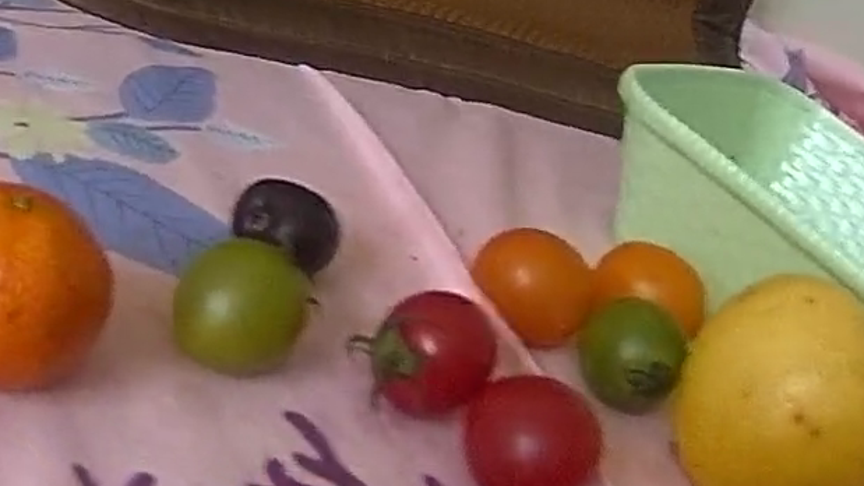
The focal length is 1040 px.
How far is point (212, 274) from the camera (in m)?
0.211
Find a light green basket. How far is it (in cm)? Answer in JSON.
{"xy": [729, 182], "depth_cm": 28.4}
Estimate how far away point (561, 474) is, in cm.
20.7
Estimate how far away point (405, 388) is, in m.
0.219
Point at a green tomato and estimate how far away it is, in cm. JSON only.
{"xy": [240, 300], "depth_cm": 21.0}
